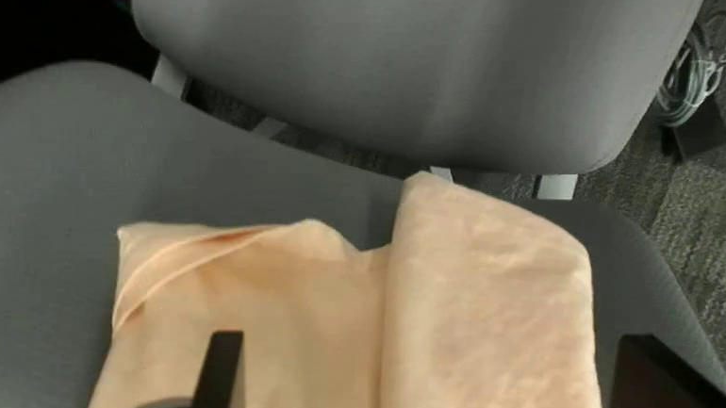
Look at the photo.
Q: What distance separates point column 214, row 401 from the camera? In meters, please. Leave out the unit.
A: 0.122
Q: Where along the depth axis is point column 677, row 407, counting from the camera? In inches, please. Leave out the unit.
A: 5.4
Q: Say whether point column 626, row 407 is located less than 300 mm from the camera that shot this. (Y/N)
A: Y
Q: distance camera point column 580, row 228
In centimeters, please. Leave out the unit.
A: 45.8
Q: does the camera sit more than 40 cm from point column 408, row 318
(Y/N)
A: N
